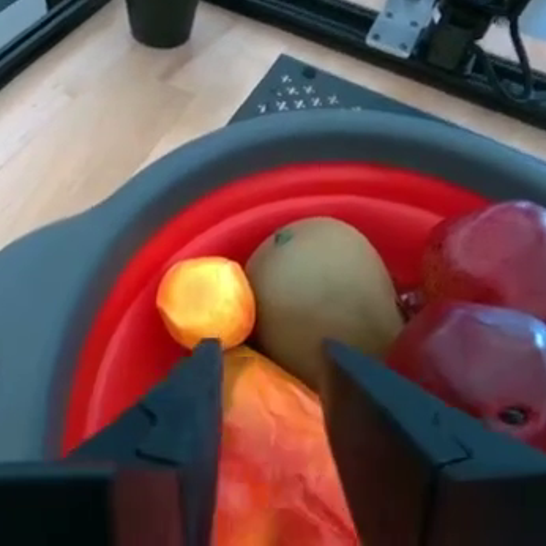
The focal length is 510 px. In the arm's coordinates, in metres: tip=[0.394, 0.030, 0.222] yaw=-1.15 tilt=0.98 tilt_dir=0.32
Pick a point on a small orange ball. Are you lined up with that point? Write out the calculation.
Small orange ball: pixel (205, 300)
Where the gripper would land, going straight down: (240, 414)
Error right in the picture ≈ -0.011 m
Error up in the picture ≈ 0.026 m
Picture right, in the arm's axes = (cos(yaw), sin(yaw)) = (cos(-1.15), sin(-1.15)) = (0.408, -0.913)
Picture up, in the arm's axes = (-sin(yaw), cos(yaw)) = (0.913, 0.408)
Move = error right · picture right + error up · picture up = -0.011 · (0.408, -0.913) + 0.026 · (0.913, 0.408) = (0.019, 0.021) m
Target = tip + move = (0.394, 0.030) + (0.019, 0.021) = (0.413, 0.051) m
Length of the move = √(0.019² + 0.021²) = 0.028 m
Lined up (within 0.02 m)? 0.028 ≥ 0.02, so no
